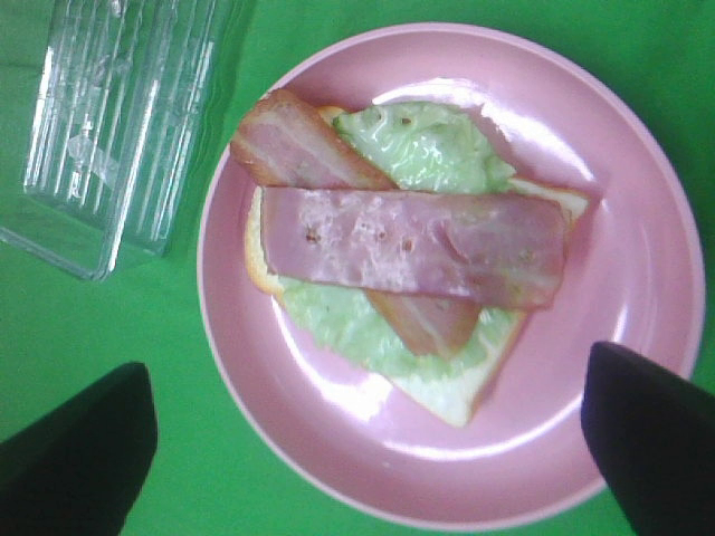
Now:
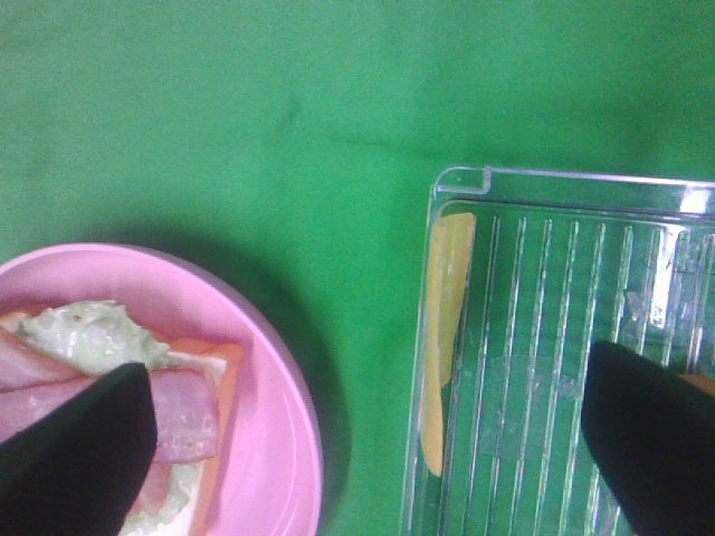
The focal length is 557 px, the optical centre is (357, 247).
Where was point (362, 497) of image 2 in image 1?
hidden
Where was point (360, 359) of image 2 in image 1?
out of view
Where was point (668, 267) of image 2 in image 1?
out of view
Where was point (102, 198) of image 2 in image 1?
[443, 2]
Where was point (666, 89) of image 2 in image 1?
out of view
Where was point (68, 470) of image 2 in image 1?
on the gripper
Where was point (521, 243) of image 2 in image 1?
out of view
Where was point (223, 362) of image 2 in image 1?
[583, 202]
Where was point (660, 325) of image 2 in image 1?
out of view
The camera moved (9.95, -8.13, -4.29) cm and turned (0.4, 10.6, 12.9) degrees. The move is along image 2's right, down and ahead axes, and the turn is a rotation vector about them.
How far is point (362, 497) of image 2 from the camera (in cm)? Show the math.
Match in image 1: hidden, so can't triangulate
Depth ≈ 28.3 cm
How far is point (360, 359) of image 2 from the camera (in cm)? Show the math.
Match in image 1: out of view, so can't triangulate
Depth ≈ 27.3 cm
